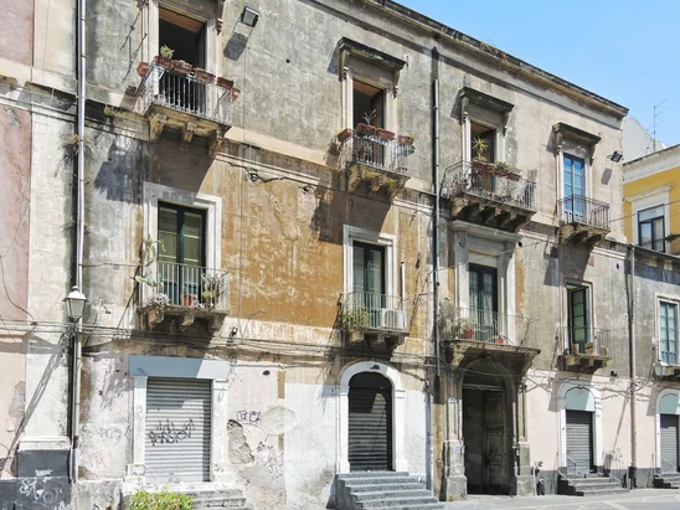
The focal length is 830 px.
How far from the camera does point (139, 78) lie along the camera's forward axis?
672 inches

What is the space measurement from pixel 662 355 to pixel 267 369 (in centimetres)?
1604

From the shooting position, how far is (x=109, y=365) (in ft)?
52.2

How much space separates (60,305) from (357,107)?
969 cm

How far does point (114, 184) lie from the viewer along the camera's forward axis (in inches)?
647

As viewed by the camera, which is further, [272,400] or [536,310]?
[536,310]

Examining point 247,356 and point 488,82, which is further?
point 488,82

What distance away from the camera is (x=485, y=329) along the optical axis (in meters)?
22.5

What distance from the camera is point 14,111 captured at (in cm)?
1530

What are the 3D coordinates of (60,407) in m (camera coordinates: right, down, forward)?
(-5.07, 2.77, 15.10)

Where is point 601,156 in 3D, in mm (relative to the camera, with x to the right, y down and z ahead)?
(8472, -3181, 27114)

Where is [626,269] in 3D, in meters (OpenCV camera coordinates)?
(9.36, 0.49, 27.40)

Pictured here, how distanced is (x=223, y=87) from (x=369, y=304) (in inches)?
246

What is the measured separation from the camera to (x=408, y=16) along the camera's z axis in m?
22.0

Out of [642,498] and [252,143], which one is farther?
[642,498]

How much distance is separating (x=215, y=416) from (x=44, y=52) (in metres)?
7.92

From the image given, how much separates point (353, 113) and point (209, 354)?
291 inches

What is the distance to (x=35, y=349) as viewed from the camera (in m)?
15.0

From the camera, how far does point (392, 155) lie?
20665 millimetres

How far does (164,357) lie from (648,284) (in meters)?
18.3

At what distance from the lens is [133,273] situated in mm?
16468
